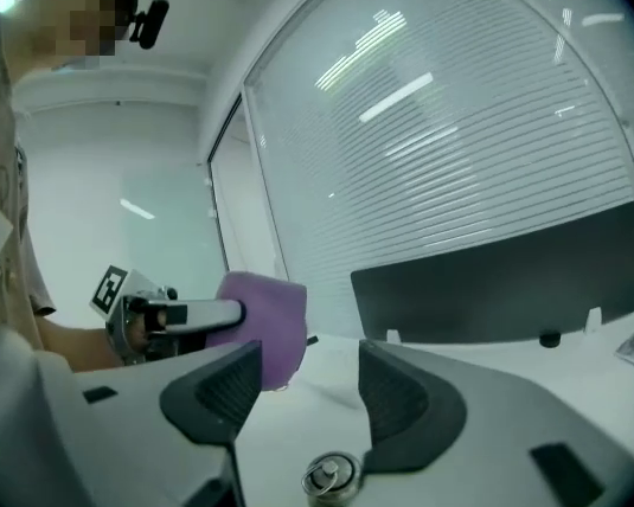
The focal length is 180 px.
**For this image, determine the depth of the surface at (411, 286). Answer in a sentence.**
The surface at (411, 286) lies at roughly 44.3 cm from the camera.

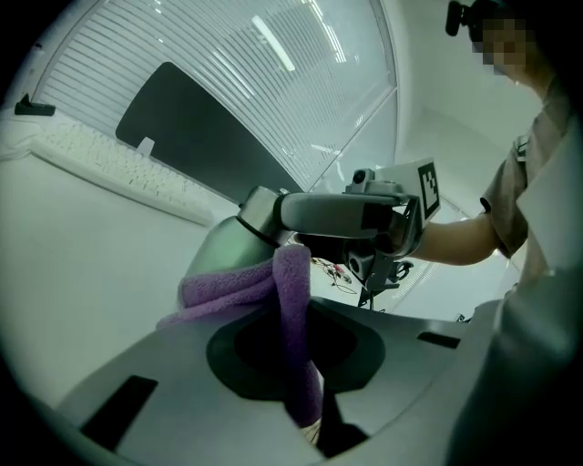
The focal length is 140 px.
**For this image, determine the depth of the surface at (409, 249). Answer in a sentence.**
The surface at (409, 249) lies at roughly 10.1 cm from the camera.

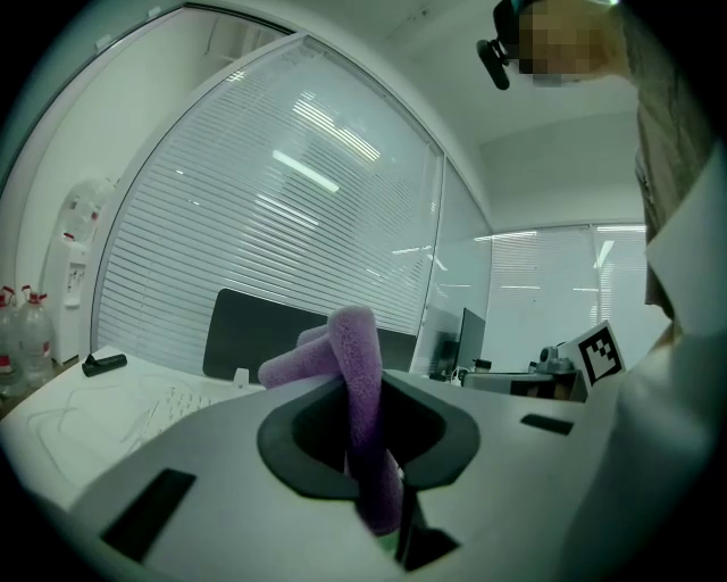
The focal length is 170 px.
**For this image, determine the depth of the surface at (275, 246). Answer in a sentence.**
The surface at (275, 246) lies at roughly 45.6 cm from the camera.

